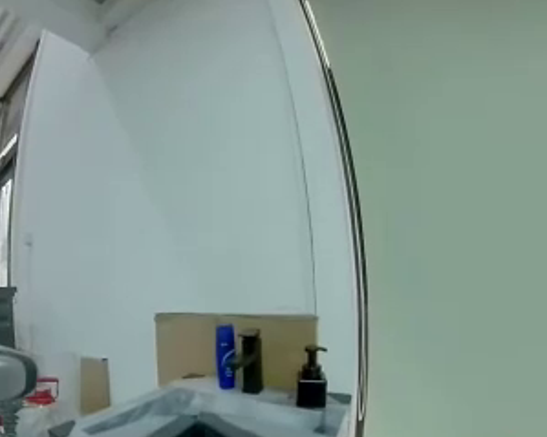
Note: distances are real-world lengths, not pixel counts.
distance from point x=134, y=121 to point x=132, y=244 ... 590mm.
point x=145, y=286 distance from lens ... 975mm.
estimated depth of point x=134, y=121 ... 1181mm.
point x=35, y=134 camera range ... 1695mm.
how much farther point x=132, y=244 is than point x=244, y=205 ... 152mm.
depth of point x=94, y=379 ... 949mm.
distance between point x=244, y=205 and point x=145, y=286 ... 511mm.
